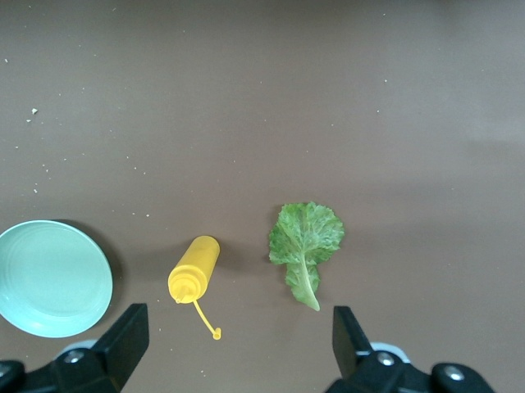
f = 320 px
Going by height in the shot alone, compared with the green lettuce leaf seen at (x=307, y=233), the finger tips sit lower.
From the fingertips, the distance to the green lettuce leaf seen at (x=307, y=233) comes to 34 cm.
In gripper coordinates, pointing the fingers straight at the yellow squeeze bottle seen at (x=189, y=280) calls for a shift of 7 cm left and 6 cm down.
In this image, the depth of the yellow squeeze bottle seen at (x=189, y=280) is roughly 37 cm.
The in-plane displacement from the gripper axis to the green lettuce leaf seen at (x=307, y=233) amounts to 8 cm right and 4 cm down.
